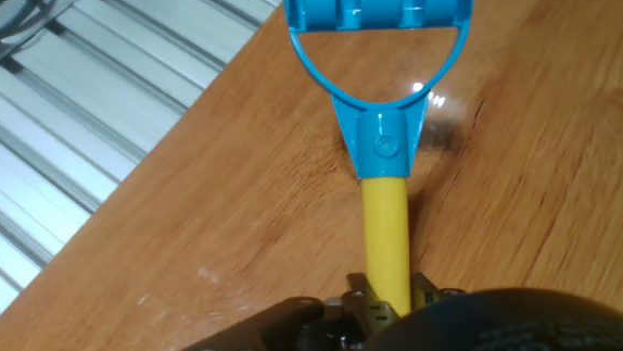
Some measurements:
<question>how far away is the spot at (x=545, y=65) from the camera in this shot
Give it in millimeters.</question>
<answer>About 357 mm.</answer>
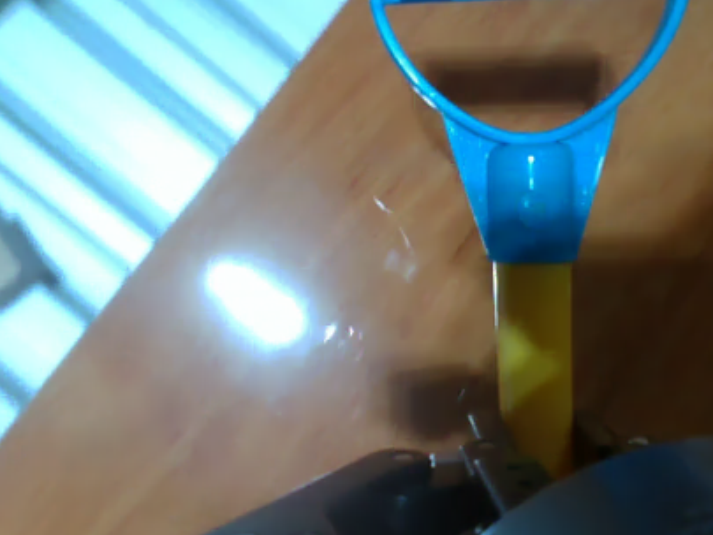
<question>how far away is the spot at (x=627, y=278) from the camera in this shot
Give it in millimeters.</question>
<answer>About 348 mm.</answer>
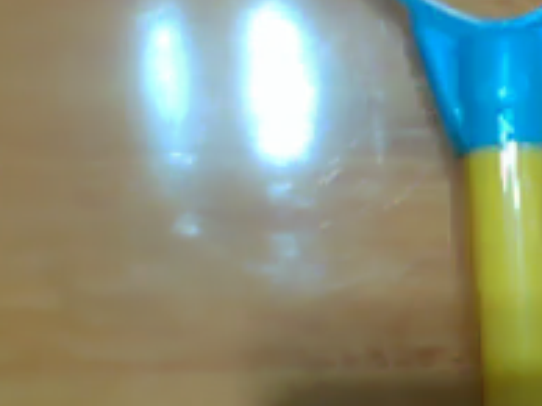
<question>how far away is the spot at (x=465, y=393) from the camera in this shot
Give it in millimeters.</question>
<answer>About 311 mm.</answer>
